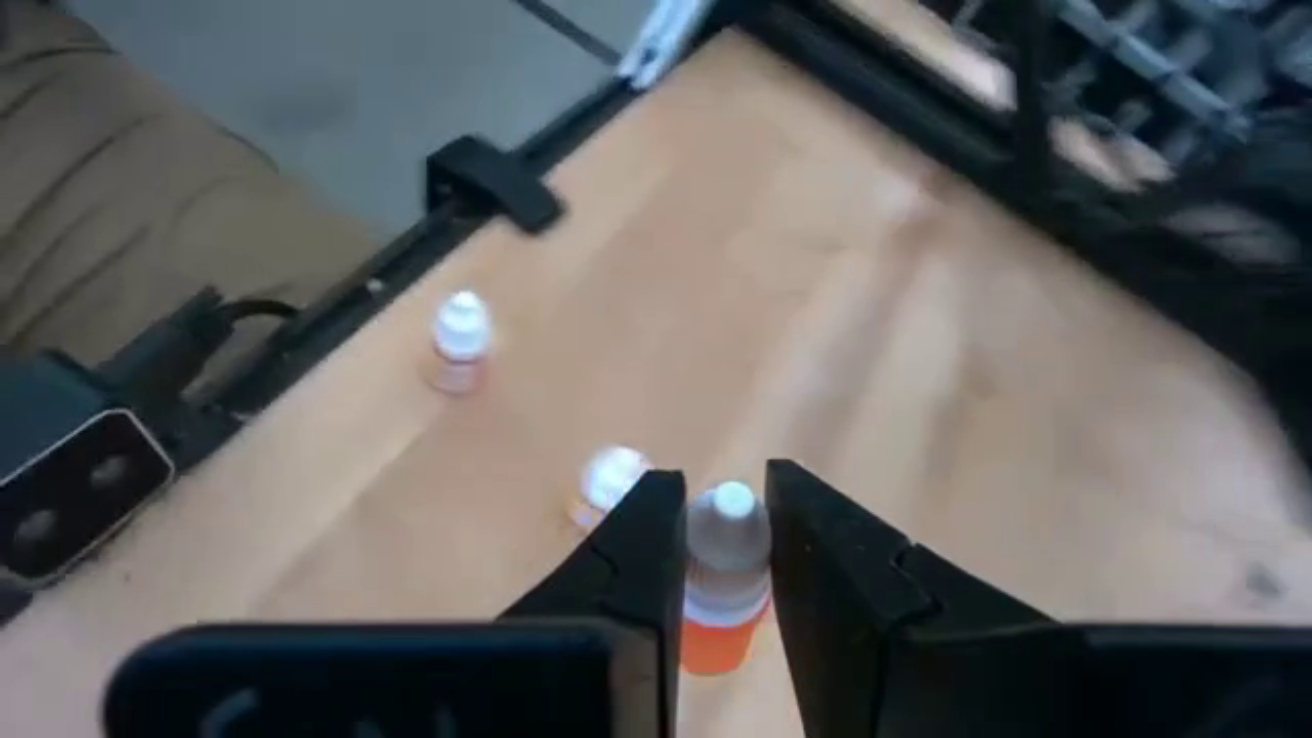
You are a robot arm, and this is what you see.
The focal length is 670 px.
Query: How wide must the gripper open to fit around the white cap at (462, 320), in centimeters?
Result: roughly 2.0 centimeters
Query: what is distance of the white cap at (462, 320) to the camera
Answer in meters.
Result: I'd say 0.210 meters.
